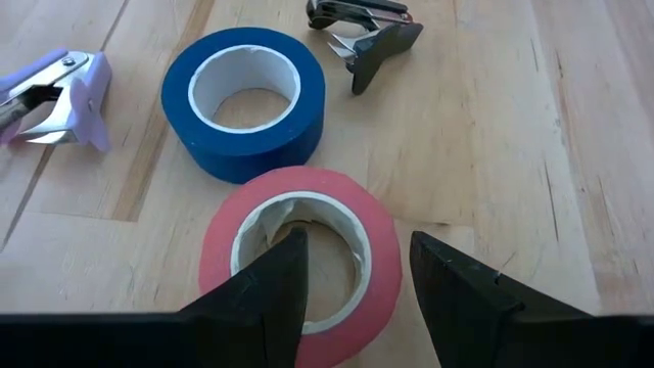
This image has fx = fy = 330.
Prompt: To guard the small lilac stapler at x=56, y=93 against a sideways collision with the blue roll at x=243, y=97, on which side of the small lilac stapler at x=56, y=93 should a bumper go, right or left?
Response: Right.

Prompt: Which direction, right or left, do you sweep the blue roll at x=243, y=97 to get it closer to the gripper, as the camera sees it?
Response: Right.

